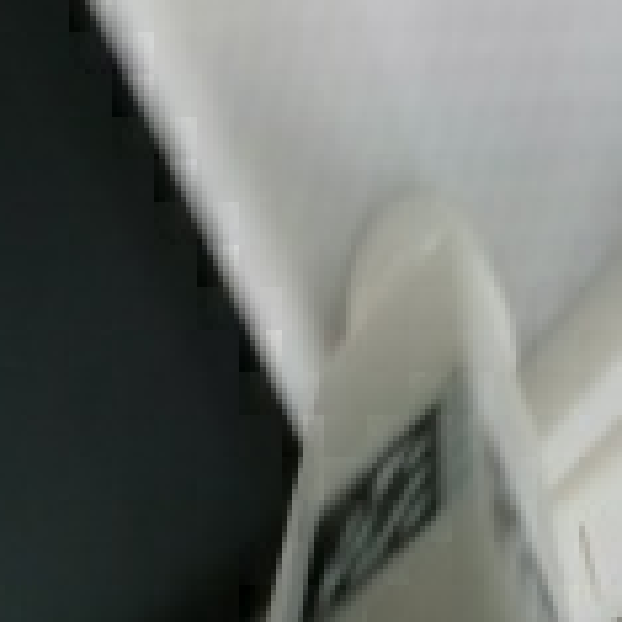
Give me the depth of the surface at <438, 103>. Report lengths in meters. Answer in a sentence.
In camera coordinates, the surface at <438, 103> has a depth of 0.184 meters.
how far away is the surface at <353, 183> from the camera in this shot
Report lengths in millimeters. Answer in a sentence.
The distance between the lens and the surface at <353, 183> is 187 millimeters.
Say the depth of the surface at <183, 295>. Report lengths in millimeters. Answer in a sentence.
The surface at <183, 295> lies at roughly 193 millimeters from the camera.
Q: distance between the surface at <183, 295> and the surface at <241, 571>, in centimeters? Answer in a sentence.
A string stretched from the surface at <183, 295> to the surface at <241, 571> would measure 4.1 centimeters.
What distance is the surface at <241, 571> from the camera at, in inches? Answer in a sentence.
The surface at <241, 571> appears at a camera distance of 8.1 inches.
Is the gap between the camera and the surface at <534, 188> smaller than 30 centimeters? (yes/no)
Yes.
